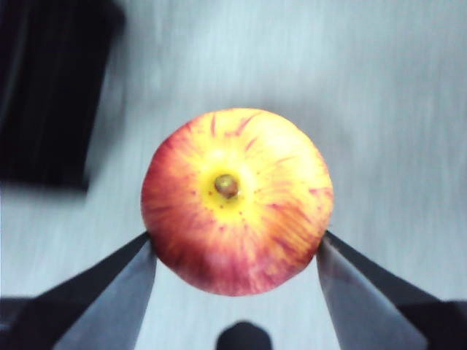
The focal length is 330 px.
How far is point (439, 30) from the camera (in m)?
0.173
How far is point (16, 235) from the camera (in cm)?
18.6
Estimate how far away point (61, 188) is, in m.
0.161
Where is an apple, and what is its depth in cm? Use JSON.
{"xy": [237, 196], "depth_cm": 10.3}
